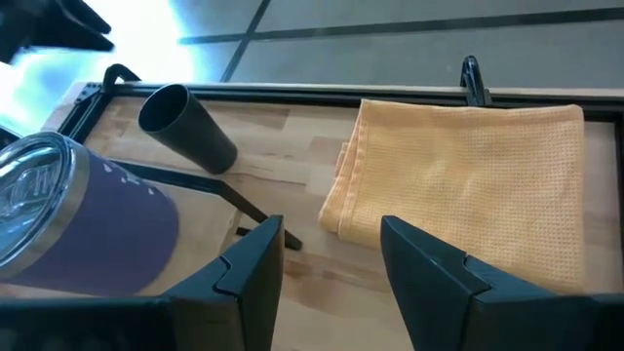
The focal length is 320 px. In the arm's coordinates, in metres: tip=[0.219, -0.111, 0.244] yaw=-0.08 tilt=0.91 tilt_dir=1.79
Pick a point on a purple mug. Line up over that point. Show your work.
Purple mug: at (79, 224)
Spot straight below the gripper: (411, 306)
Offset right in the picture ≈ -0.176 m
Offset up in the picture ≈ 0.030 m
Picture right, in the arm's axes = (cos(yaw), sin(yaw)) = (cos(-0.08), sin(-0.08)) = (0.997, -0.080)
Picture up, in the arm's axes = (-sin(yaw), cos(yaw)) = (0.080, 0.997)
Move = offset right · picture right + offset up · picture up = -0.176 · (0.997, -0.080) + 0.030 · (0.080, 0.997) = (-0.173, 0.044) m
Goal = tip + move = (0.219, -0.111) + (-0.173, 0.044) = (0.046, -0.067) m
Length of the move = √((-0.173)² + 0.044²) = 0.179 m
Lined up before moving (within 0.02 m)? 0.179 ≥ 0.02, so no
